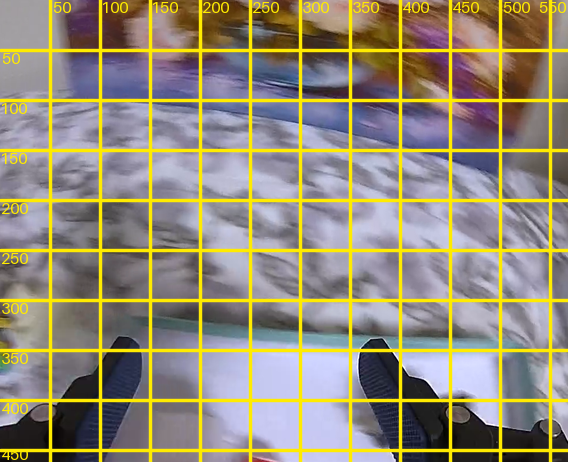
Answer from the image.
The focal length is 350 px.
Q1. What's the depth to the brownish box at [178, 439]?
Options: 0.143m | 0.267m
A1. 0.143m

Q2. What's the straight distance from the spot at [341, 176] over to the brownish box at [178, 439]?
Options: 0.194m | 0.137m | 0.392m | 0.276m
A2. 0.276m

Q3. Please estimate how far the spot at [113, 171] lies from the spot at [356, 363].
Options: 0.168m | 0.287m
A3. 0.287m

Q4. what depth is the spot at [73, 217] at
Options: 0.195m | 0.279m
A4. 0.279m

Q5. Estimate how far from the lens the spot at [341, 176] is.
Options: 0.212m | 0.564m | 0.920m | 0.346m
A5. 0.346m

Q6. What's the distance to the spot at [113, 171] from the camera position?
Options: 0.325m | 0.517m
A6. 0.325m

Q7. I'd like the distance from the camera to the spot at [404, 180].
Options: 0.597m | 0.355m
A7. 0.355m

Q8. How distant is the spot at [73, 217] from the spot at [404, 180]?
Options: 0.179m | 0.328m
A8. 0.328m

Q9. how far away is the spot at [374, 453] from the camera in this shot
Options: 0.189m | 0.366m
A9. 0.189m

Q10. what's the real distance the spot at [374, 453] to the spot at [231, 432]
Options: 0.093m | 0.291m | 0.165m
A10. 0.093m

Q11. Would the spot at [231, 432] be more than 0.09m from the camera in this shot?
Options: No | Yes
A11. Yes

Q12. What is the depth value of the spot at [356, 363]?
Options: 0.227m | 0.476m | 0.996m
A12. 0.227m

